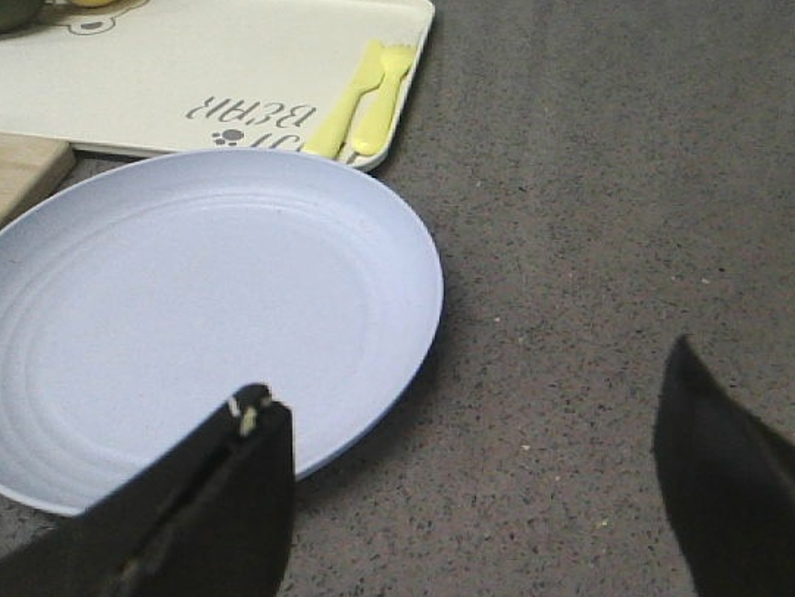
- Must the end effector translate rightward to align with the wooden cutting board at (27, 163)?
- No.
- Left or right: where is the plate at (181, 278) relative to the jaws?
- Left.
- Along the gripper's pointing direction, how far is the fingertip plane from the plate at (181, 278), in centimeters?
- About 25.2 centimeters.
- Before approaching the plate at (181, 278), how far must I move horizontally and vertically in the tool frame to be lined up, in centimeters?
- 15.0 centimeters left, 8.7 centimeters down.
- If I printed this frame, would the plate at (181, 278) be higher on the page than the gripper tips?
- Yes.
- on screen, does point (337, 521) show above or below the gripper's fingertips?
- Below.
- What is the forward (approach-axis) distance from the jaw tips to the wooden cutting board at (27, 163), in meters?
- About 0.318 meters.
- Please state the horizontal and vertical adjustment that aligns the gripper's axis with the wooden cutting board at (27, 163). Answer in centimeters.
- 25.8 centimeters left, 4.3 centimeters down.
